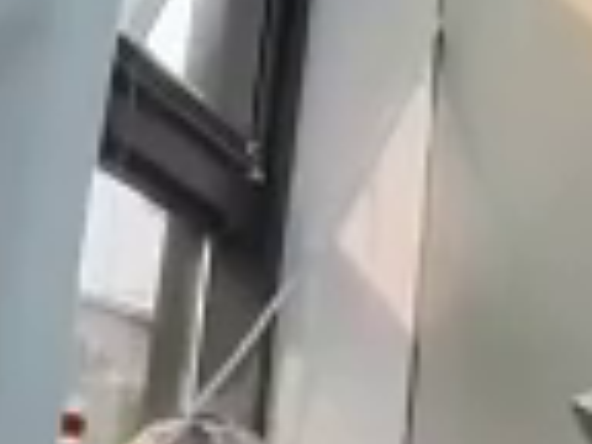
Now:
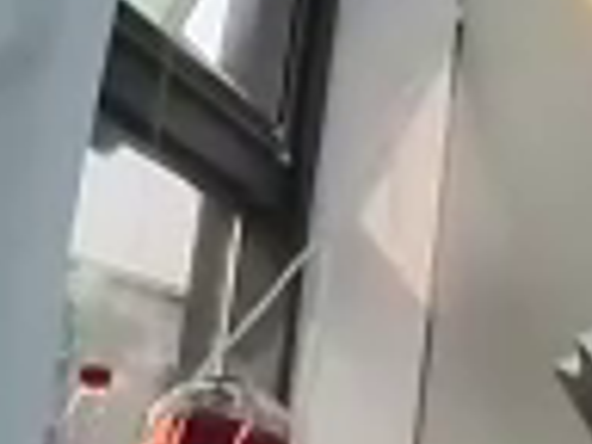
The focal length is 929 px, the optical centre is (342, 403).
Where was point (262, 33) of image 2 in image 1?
[230, 45]
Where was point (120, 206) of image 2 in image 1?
[103, 225]
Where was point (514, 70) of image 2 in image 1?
[498, 84]
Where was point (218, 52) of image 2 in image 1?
[185, 64]
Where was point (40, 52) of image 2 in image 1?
[37, 28]
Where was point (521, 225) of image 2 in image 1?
[510, 246]
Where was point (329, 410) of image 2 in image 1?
out of view
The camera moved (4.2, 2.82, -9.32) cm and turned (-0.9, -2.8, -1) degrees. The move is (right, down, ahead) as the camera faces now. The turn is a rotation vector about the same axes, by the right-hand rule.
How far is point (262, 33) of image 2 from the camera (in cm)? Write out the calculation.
In image 1: (230, 45)
Lens distortion: too large to triangulate
Estimated depth ≈ 164.9 cm
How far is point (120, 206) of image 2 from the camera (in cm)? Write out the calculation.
In image 1: (103, 225)
Lens distortion: too large to triangulate
Estimated depth ≈ 147.5 cm
